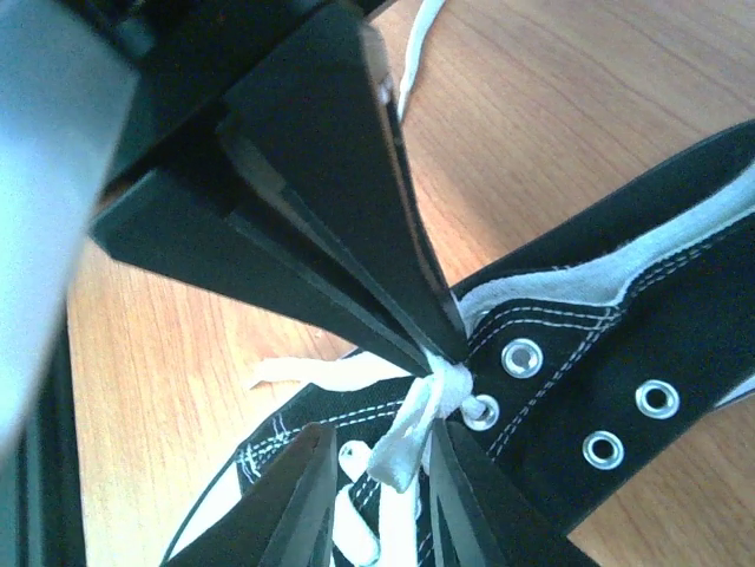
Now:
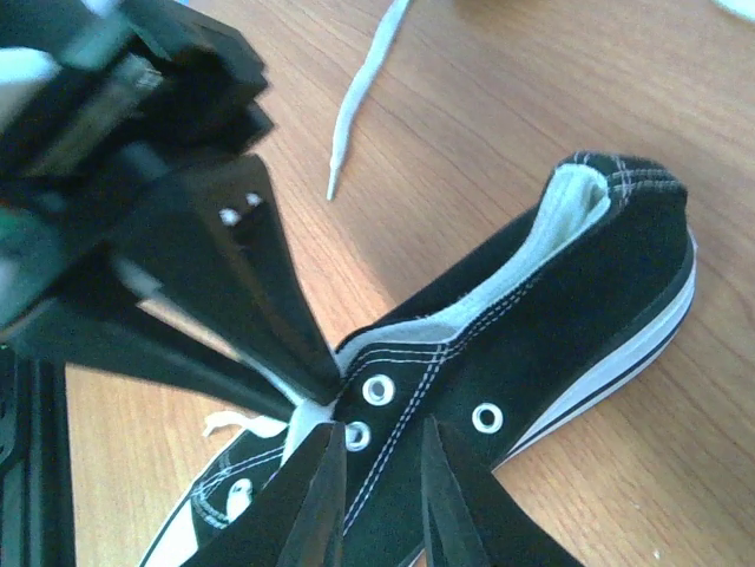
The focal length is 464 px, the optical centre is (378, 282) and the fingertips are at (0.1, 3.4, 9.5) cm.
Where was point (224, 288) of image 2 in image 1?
[368, 205]
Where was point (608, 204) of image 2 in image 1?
out of view
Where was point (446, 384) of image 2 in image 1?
[598, 354]
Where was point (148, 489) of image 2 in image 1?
[168, 446]
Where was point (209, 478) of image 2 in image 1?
[260, 442]
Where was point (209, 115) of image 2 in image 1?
out of view
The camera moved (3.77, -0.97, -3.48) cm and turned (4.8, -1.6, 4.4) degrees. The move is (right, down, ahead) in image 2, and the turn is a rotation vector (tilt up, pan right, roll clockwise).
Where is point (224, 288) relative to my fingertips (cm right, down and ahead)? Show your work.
Same point in image 1: (368, 205)
Lens distortion: small
Corrected for the turn = (368, 205) rotated by (-4.8, 1.6, -4.4) degrees = (377, 245)
Disparity in x = 377 - 224 = 153 px
Pixels from centre = 377 - 378 = -1 px
Depth = (focal length · move right - pixels from centre · move ahead) / disparity = (464 · 3.77 - (-1) · (-3.48)) / 153 = (1749.28 - 3.48) / 153 = 1745.8 / 153 = 11.4 cm
Right of the camera = (x - centre x) · depth / focal length = (224 - 378) · 11.4 / 464 = -3.8 cm
Down from the camera = (y - centre y) · depth / focal length = (288 - 282) · 11.4 / 464 = 0.1 cm
Offset = (right, down, depth) - fingertips = (-3.8, 0.1, 11.4) - (0.1, 3.4, 9.5) = (-3.9, -3.3, 1.9) cm
Between the fingers? no
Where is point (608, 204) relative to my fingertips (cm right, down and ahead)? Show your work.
Same point in image 1: out of view, so can't triangulate
Estimated depth ≈ 12.8 cm
Right of the camera = (x - centre x) · depth / focal length = (608 - 378) · 12.8 / 464 = 6.3 cm
Down from the camera = (y - centre y) · depth / focal length = (204 - 282) · 12.8 / 464 = -2.2 cm
Offset = (right, down, depth) - fingertips = (6.3, -2.2, 12.8) - (0.1, 3.4, 9.5) = (6.2, -5.6, 3.3) cm
Between the fingers? no
